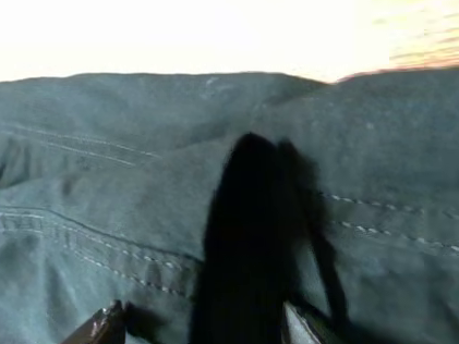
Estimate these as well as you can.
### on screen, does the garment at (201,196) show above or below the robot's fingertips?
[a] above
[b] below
a

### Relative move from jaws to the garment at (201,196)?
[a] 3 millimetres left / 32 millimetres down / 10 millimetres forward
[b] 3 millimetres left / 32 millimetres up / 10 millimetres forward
b

